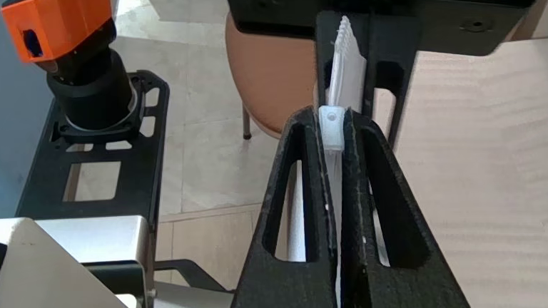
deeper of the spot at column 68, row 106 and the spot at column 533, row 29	The spot at column 68, row 106.
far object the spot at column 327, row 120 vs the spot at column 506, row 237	The spot at column 506, row 237.
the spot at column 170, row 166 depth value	1.404 m.
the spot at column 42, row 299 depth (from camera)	0.284 m.
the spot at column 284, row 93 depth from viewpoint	0.853 m.
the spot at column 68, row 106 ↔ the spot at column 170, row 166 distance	0.854 m.
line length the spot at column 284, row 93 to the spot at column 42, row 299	0.624 m.
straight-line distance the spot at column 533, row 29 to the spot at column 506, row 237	0.210 m.
